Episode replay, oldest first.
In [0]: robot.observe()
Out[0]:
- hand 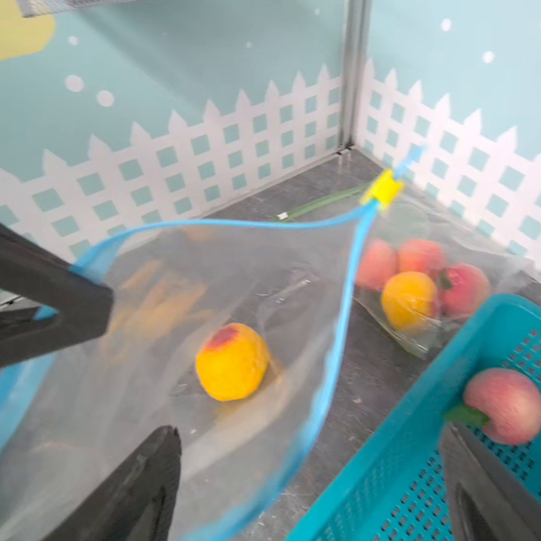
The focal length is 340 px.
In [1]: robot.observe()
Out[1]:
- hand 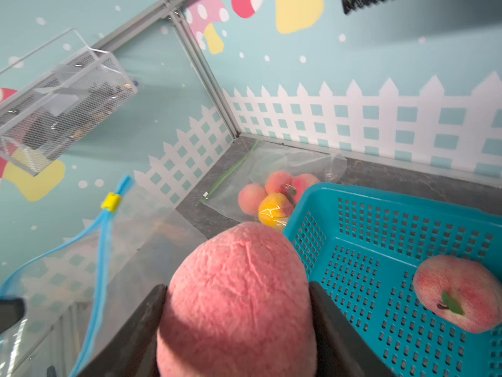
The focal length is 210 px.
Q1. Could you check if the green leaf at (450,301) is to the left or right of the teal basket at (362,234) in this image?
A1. right

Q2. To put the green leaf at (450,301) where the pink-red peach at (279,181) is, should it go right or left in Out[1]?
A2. left

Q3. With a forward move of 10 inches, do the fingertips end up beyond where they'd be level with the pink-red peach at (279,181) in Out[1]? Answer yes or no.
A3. no

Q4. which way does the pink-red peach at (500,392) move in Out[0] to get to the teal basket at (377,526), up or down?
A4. down

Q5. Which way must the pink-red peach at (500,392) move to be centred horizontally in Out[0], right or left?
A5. left

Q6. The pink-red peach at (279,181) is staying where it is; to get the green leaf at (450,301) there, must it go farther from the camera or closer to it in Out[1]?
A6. farther

